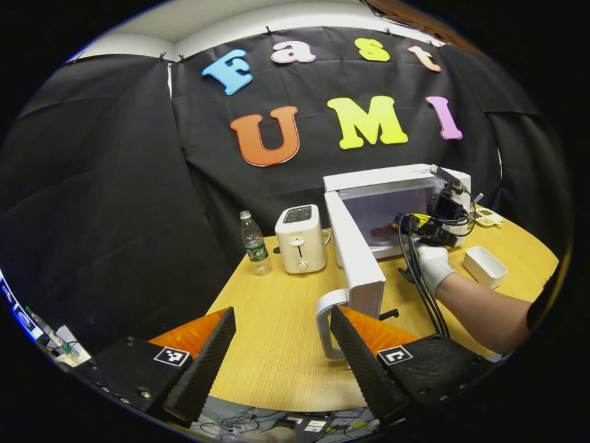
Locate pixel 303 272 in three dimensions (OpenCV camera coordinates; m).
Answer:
(0.024, 0.159, 0.527)

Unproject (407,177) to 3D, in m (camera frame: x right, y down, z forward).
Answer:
(0.280, -0.124, 0.422)

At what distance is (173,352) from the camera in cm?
6.0

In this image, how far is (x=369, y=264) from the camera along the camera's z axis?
149mm

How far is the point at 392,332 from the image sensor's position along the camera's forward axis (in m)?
0.091

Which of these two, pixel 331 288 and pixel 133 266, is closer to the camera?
pixel 331 288

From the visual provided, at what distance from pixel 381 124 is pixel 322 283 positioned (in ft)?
2.640

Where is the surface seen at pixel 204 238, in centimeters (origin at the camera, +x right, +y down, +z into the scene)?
(-40.6, 8.6, 81.3)

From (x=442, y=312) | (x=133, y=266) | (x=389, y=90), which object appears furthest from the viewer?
(x=389, y=90)

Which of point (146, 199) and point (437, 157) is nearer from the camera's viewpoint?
point (146, 199)

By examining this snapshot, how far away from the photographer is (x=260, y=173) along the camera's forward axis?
0.820 meters

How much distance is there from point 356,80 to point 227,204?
36.42 inches

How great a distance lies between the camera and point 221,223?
0.876m

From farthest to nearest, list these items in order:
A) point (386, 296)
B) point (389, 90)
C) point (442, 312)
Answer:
point (389, 90)
point (386, 296)
point (442, 312)

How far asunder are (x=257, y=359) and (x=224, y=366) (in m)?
0.066

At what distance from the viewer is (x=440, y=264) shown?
0.242 metres

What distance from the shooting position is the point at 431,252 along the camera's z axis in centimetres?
27.3

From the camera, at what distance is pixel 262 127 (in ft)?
2.495

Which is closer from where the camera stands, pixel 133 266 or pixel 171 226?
pixel 133 266

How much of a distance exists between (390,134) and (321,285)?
0.793m

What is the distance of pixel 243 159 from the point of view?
0.796m

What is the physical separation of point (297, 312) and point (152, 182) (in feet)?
2.382

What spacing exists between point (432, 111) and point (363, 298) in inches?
42.98
